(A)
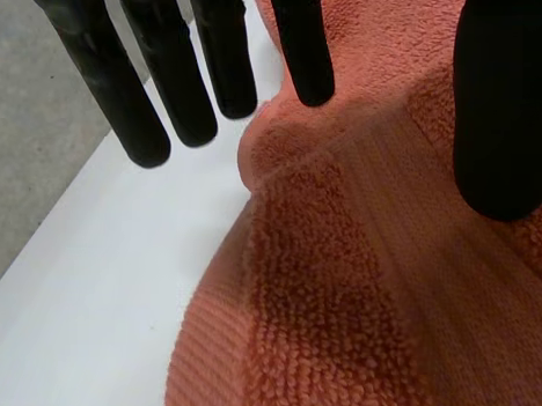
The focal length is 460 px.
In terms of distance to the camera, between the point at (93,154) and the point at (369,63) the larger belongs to the point at (93,154).
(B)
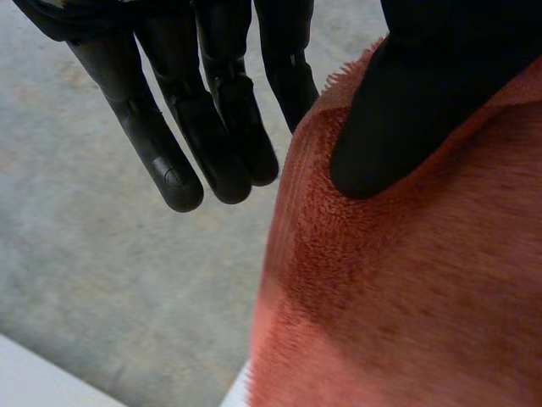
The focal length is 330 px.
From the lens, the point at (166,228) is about 44.8 cm away.
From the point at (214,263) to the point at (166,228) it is 7.9 cm.
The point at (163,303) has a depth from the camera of 44.3 cm.
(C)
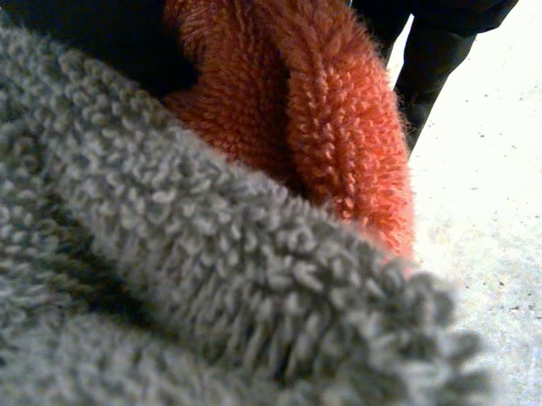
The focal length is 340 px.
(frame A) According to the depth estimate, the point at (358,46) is 19.5 cm from the camera.
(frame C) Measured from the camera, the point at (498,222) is 50.2 cm away.
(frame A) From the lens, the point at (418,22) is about 16.7 cm away.
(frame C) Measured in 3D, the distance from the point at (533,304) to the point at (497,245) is 9.5 cm.
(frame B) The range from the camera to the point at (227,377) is 45.0 cm.
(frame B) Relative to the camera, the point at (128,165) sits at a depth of 44.5 cm.
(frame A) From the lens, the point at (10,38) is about 51.0 cm away.
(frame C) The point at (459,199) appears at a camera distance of 51.2 cm.
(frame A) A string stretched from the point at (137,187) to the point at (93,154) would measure 23.3 cm.
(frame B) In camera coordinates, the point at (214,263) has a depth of 45.5 cm.
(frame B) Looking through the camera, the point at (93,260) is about 43.4 cm away.
